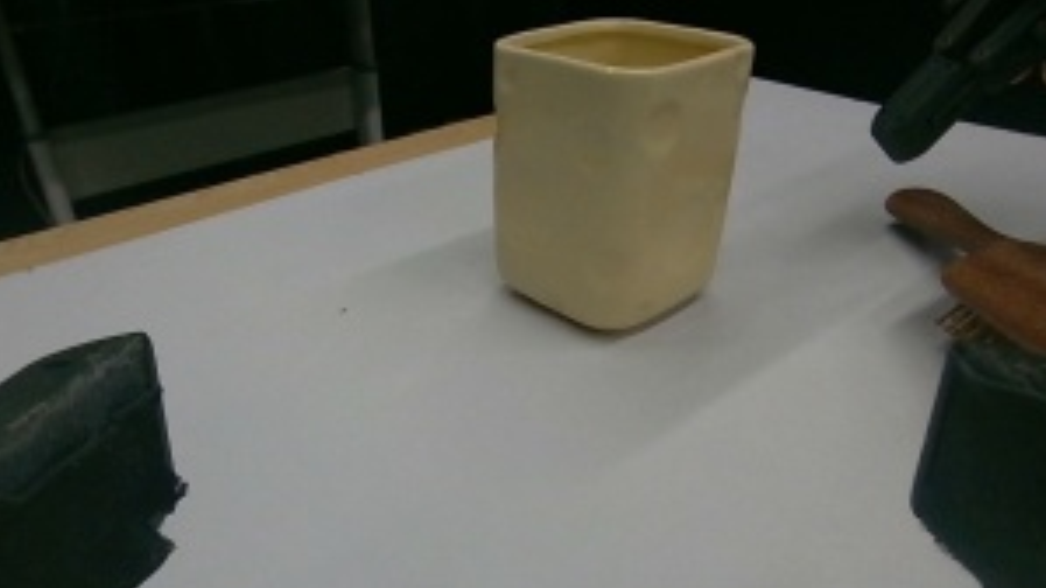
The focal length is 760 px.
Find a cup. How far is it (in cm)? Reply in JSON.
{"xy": [620, 89], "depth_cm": 26.0}
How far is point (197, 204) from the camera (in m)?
0.489
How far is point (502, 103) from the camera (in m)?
0.299
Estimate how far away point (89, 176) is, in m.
1.553
